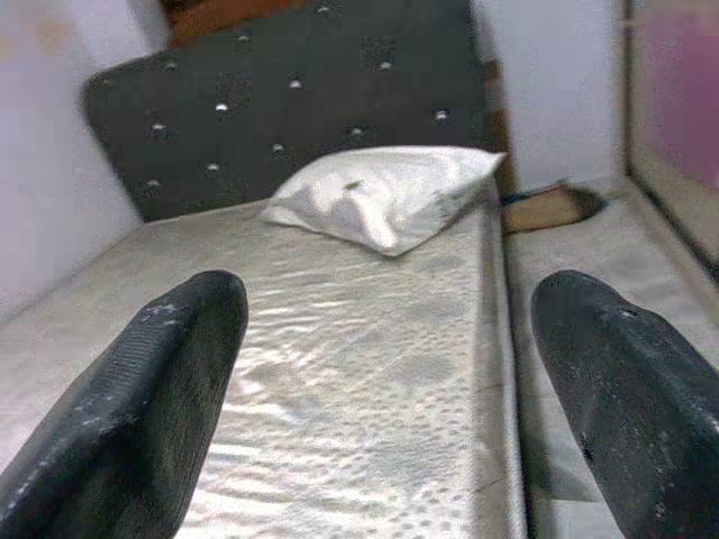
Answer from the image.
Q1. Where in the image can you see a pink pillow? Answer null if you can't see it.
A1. null

